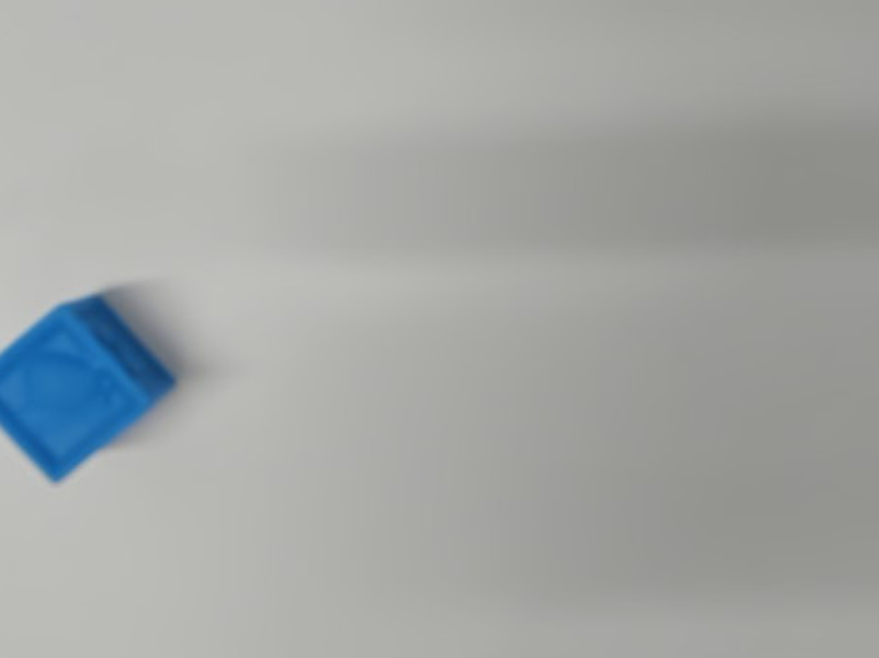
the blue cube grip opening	6.9cm
